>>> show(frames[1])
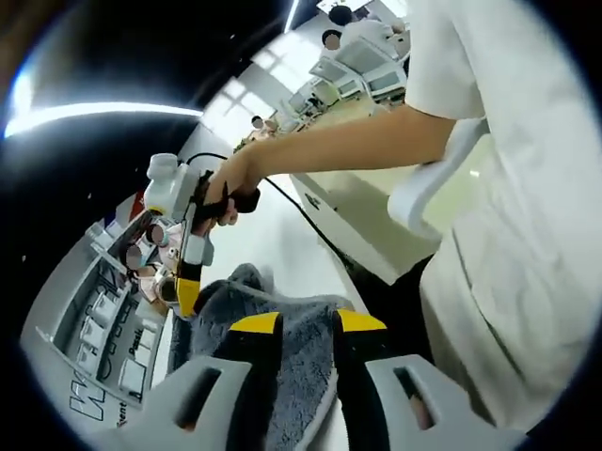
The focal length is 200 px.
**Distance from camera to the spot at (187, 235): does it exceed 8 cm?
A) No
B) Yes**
B) Yes

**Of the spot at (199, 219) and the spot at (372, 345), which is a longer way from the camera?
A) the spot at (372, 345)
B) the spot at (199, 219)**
B) the spot at (199, 219)

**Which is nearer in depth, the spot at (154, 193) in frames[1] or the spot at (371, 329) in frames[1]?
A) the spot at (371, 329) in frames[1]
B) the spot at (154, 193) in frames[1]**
A) the spot at (371, 329) in frames[1]

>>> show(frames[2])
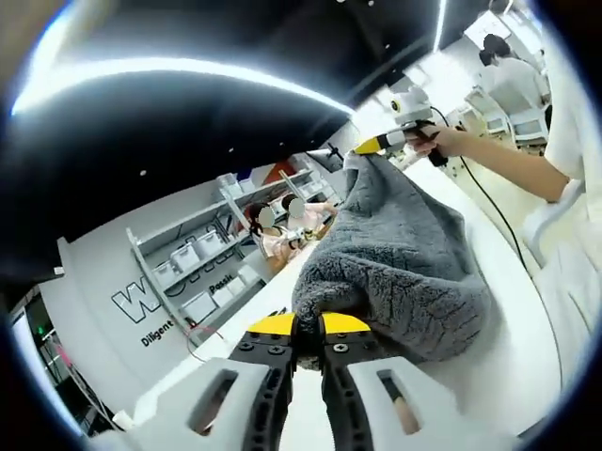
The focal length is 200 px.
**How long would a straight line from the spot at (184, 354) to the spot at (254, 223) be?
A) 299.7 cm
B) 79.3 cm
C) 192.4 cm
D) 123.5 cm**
C) 192.4 cm

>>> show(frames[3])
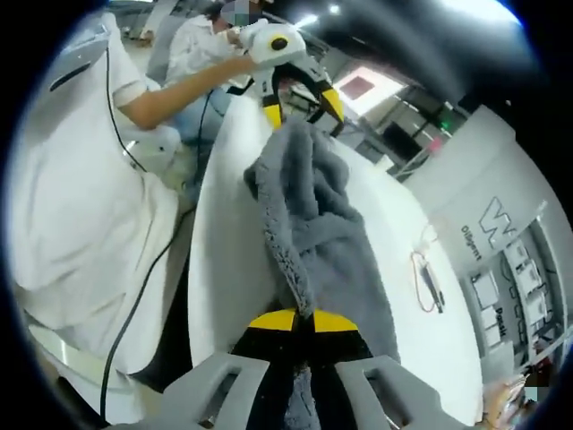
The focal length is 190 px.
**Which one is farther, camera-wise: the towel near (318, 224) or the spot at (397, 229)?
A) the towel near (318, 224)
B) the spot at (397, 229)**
B) the spot at (397, 229)

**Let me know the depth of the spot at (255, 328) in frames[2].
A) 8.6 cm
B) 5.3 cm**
A) 8.6 cm

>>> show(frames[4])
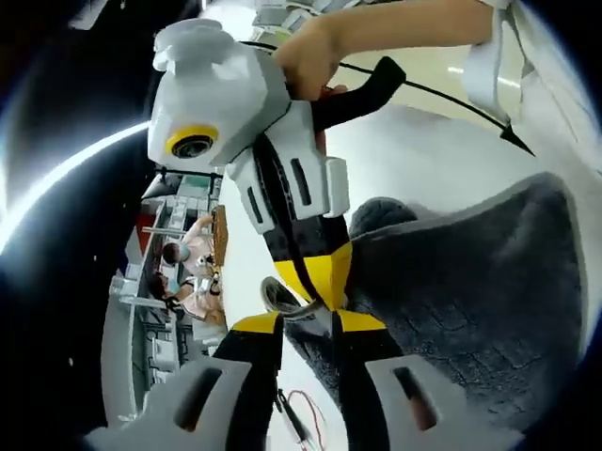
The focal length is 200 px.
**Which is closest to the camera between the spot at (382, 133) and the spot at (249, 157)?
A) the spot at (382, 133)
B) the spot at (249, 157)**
B) the spot at (249, 157)

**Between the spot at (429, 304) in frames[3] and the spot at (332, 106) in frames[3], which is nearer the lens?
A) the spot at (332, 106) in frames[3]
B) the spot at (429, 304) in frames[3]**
A) the spot at (332, 106) in frames[3]

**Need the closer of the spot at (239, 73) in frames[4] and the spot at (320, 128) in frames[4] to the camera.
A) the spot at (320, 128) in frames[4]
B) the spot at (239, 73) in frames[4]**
B) the spot at (239, 73) in frames[4]

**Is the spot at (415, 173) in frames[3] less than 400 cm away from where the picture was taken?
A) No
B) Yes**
B) Yes

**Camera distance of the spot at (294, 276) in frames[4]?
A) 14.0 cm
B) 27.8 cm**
A) 14.0 cm

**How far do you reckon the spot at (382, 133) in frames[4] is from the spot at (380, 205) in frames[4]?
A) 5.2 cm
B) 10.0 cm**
B) 10.0 cm

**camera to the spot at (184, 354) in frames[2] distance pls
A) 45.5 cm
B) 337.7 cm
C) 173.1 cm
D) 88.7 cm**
C) 173.1 cm

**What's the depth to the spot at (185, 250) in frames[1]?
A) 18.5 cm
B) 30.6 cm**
A) 18.5 cm

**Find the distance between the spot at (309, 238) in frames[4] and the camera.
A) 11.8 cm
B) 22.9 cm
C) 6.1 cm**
A) 11.8 cm

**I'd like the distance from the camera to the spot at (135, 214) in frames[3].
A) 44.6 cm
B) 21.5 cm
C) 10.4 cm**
B) 21.5 cm

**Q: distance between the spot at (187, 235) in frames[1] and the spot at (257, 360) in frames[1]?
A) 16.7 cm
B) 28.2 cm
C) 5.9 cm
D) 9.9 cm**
A) 16.7 cm

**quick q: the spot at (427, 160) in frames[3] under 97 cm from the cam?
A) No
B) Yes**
A) No

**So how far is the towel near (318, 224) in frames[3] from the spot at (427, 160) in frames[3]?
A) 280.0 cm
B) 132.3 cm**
A) 280.0 cm

